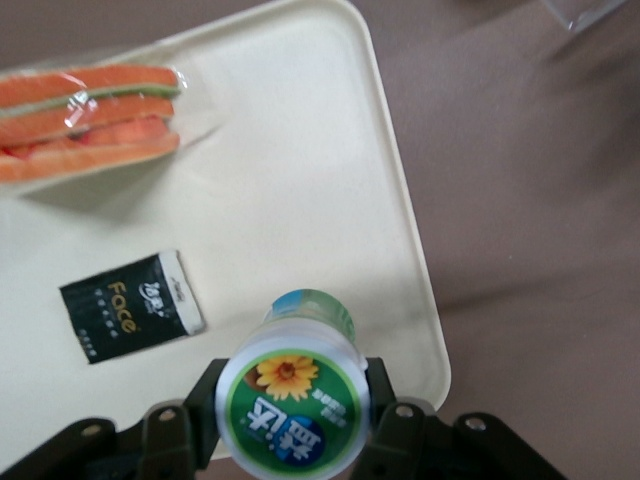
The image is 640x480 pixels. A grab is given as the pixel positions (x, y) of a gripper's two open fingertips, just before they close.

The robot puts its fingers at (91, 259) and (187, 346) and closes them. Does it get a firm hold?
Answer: Yes

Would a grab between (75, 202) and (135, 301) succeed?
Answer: No

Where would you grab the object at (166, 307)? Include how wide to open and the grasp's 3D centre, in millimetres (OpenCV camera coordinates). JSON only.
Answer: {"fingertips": [[119, 249], [160, 355]], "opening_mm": 76, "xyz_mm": [-122, 42, 255]}

